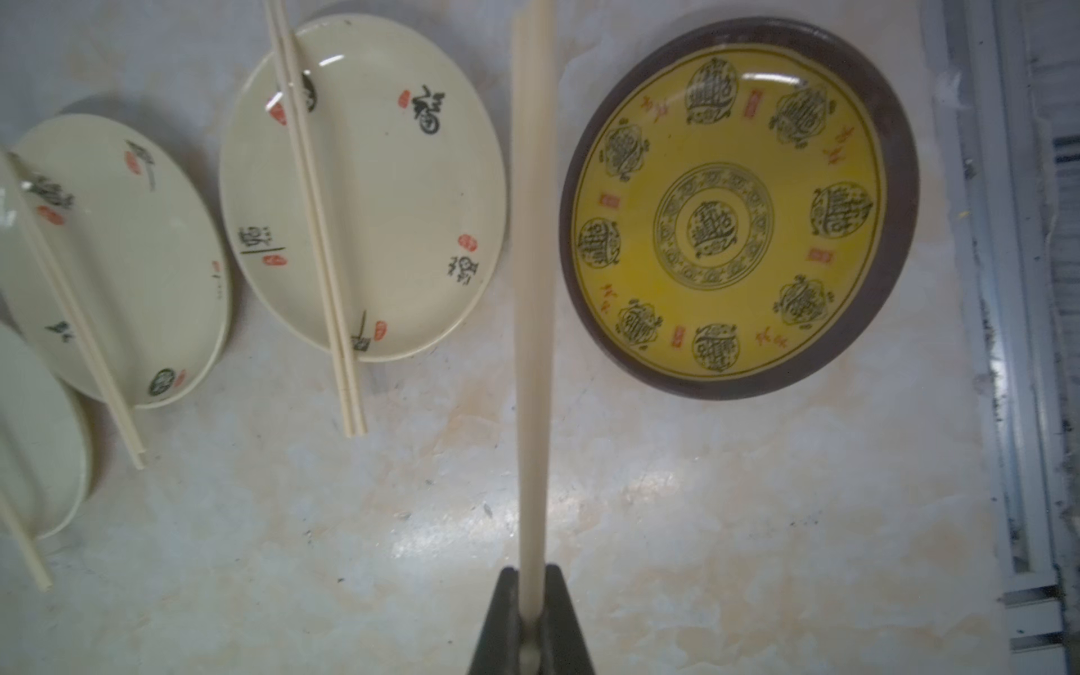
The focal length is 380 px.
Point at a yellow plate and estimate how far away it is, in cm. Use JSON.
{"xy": [900, 175], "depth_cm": 15.8}
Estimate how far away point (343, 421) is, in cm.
21.2
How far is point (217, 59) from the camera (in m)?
0.200
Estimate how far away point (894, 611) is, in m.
0.209
